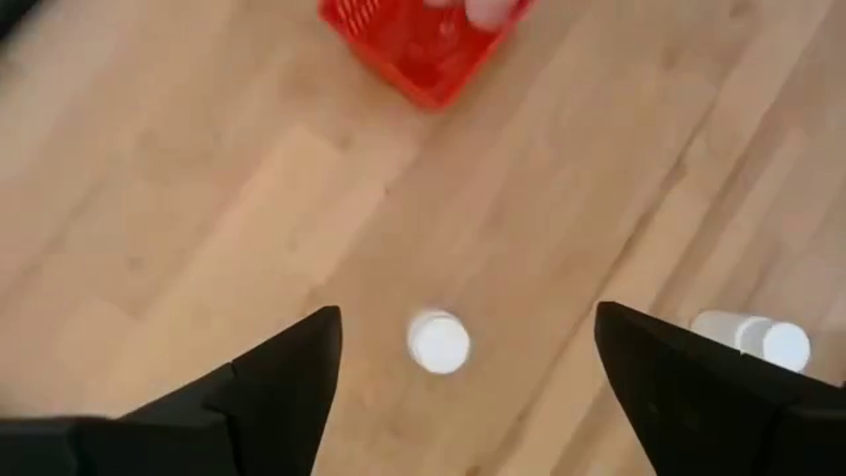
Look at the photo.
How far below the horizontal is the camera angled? 83°.
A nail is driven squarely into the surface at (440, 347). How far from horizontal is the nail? 85°.
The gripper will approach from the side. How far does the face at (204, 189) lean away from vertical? 90°.
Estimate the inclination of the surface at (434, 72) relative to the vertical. 89°.
